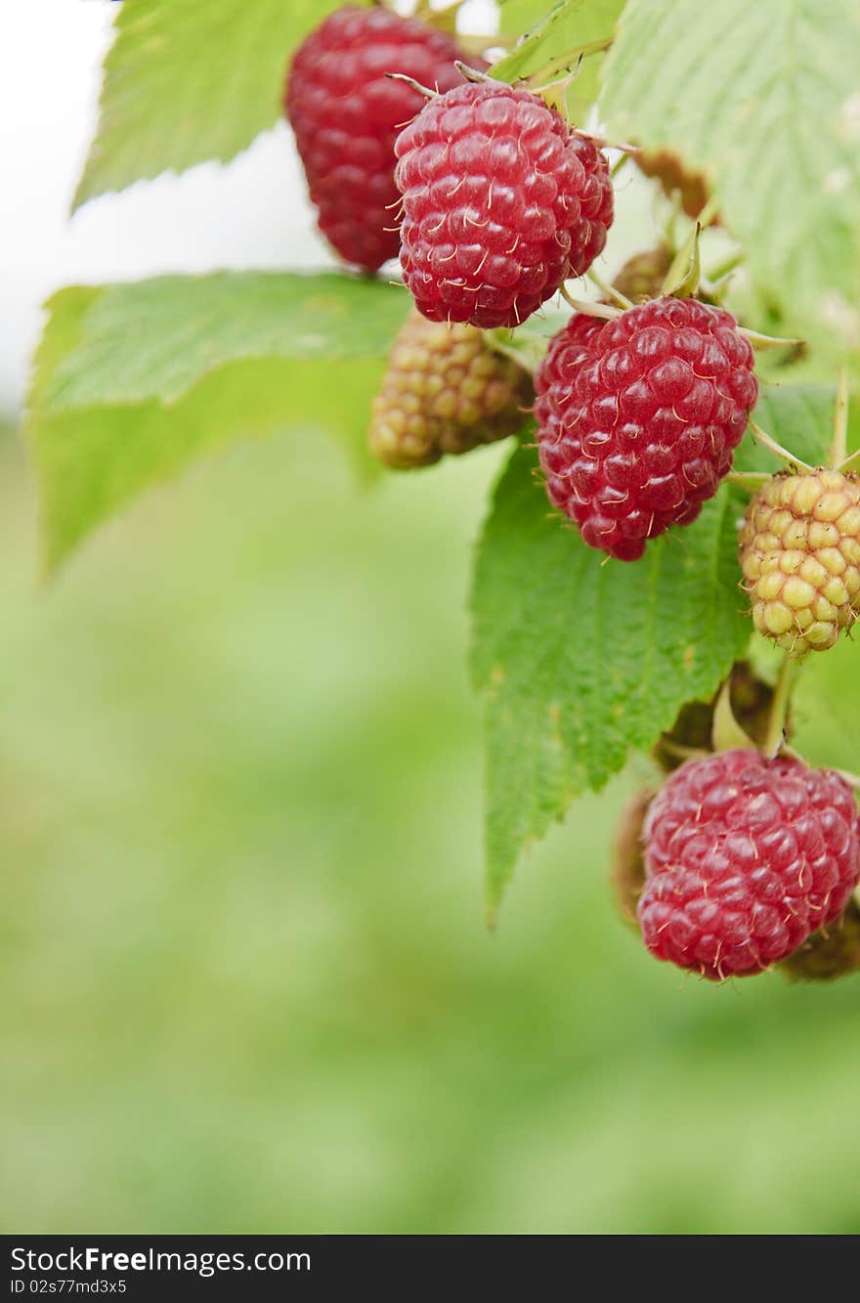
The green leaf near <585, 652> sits 21.0 cm from the camera.
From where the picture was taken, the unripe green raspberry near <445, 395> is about 20.6 cm away.
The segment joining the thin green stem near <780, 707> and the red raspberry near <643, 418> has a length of 3.5 cm.
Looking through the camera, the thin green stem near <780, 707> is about 20.1 cm away.
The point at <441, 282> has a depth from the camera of 17.1 cm.
